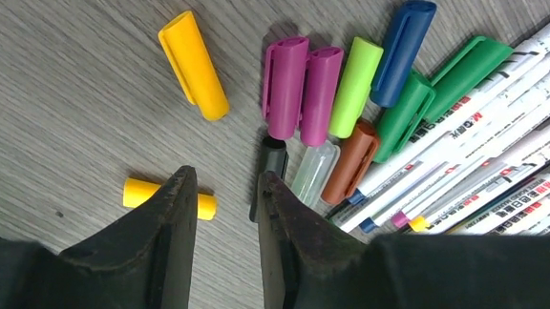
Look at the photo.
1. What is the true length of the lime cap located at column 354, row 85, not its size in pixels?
The estimate for the length of the lime cap located at column 354, row 85 is 4.1 cm.
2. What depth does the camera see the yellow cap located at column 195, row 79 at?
The distance from the camera to the yellow cap located at column 195, row 79 comes out to 14.9 cm.
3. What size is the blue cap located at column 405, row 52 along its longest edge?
The maximum extent of the blue cap located at column 405, row 52 is roughly 4.1 cm.
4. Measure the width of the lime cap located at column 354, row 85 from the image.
The lime cap located at column 354, row 85 is roughly 1.2 cm across.
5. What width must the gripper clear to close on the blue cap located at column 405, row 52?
For the blue cap located at column 405, row 52, the width is 1.3 cm.
